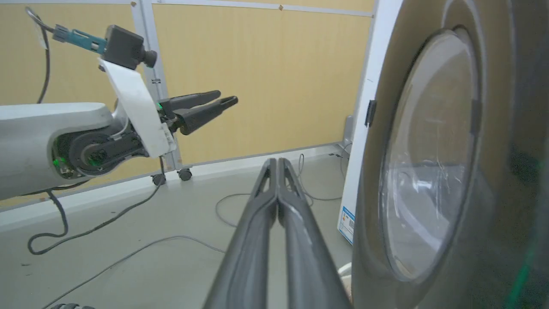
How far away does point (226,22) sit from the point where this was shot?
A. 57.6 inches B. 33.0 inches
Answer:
B.
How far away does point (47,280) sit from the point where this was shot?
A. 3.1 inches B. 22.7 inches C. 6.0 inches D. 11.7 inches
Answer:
B.
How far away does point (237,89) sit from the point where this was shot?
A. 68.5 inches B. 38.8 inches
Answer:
B.
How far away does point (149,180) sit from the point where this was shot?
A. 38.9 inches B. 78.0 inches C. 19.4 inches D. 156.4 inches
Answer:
A.
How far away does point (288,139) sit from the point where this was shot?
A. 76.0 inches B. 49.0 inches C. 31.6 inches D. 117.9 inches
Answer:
B.
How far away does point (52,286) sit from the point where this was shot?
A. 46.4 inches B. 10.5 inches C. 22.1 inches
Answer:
C.
